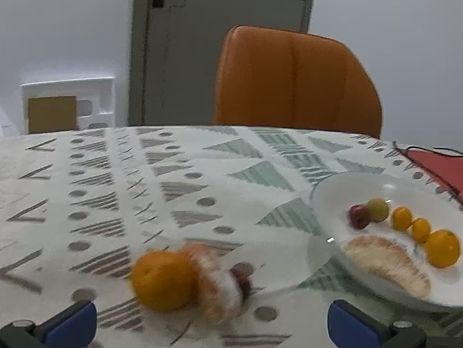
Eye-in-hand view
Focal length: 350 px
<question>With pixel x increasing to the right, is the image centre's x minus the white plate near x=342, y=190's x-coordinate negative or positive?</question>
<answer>negative</answer>
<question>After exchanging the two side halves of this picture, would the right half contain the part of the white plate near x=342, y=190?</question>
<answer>no</answer>
